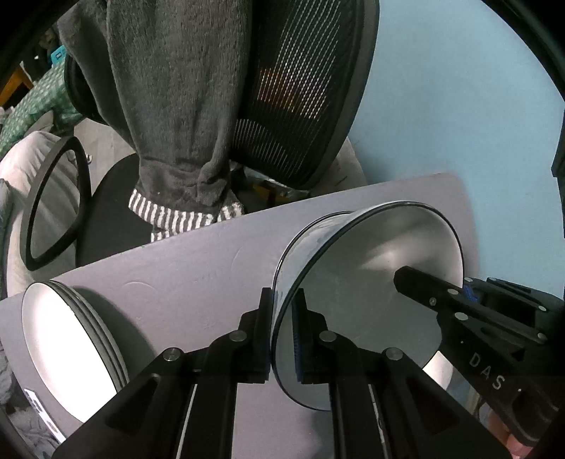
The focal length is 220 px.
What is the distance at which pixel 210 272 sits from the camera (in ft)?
0.605

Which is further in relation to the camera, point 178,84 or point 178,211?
point 178,211

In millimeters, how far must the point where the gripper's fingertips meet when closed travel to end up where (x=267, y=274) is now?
64

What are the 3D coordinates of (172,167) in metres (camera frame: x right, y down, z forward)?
(-0.201, -0.131, 0.351)

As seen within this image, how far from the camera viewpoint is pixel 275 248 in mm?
196

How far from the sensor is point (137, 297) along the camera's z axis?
168 millimetres

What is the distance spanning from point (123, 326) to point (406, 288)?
0.248m

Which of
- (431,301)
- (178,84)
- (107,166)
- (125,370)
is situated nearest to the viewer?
(431,301)

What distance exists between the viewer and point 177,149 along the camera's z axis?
297 mm

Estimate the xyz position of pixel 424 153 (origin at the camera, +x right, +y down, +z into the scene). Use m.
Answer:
(0.260, -0.156, 0.312)

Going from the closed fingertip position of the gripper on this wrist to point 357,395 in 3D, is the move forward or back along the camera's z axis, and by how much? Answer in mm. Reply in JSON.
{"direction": "back", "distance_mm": 83}

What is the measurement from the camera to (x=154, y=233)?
36.7 centimetres

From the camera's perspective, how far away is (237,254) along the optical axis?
190 millimetres

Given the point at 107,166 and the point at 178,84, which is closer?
the point at 178,84

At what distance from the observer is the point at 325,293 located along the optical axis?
143 mm

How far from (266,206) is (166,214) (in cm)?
19.5

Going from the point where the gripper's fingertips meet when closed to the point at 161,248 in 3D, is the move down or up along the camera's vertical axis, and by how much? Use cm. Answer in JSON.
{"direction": "up", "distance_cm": 2.6}

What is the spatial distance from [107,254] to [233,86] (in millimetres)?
396

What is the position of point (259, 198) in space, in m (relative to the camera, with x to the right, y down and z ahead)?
(-0.045, -0.080, 0.426)

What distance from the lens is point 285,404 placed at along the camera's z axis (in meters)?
0.185

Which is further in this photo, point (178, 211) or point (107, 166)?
point (107, 166)

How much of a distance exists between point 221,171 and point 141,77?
21.0cm

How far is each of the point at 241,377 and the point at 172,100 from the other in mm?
293

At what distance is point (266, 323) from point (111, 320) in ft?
0.615

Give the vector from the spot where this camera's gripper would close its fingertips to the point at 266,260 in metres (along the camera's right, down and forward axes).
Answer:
(-0.014, -0.015, 0.063)

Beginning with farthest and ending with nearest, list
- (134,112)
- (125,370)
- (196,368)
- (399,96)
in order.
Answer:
(399,96) > (134,112) > (125,370) > (196,368)

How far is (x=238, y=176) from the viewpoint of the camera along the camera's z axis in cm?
41.7
